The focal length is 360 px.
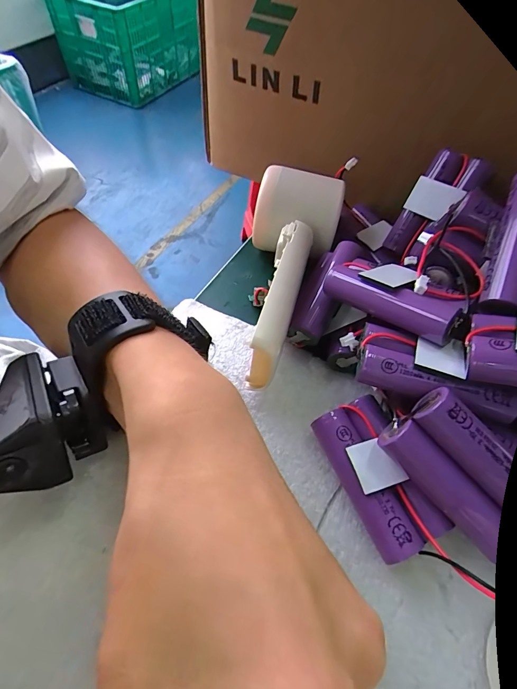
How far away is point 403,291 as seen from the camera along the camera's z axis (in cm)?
17.1

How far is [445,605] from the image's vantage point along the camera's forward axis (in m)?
0.15

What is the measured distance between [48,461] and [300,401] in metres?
0.12

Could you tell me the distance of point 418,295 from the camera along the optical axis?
0.547 ft

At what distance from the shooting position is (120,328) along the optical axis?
149 millimetres

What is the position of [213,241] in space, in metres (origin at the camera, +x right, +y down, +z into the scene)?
(-0.172, -0.398, 1.404)

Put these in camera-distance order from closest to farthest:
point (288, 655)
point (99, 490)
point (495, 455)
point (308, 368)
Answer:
point (288, 655)
point (495, 455)
point (99, 490)
point (308, 368)

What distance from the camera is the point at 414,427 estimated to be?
148mm

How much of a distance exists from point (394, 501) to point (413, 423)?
1.39 inches

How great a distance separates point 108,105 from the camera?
74.94 inches

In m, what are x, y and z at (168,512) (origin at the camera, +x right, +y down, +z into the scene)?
(-0.025, 0.047, 0.102)

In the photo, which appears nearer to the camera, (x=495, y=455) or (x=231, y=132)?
(x=495, y=455)

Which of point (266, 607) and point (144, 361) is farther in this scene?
point (144, 361)

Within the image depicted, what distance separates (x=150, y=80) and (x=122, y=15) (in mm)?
295

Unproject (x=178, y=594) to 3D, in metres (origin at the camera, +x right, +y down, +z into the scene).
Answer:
(-0.020, 0.064, 0.093)

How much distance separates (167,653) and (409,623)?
0.10 metres

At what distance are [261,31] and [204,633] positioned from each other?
0.31 meters

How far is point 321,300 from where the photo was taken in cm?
20.4

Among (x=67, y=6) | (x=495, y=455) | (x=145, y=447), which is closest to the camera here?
(x=145, y=447)

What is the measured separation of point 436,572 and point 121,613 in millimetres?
132

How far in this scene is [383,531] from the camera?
150mm

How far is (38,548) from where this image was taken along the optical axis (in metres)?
0.15

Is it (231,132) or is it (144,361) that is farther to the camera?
(231,132)
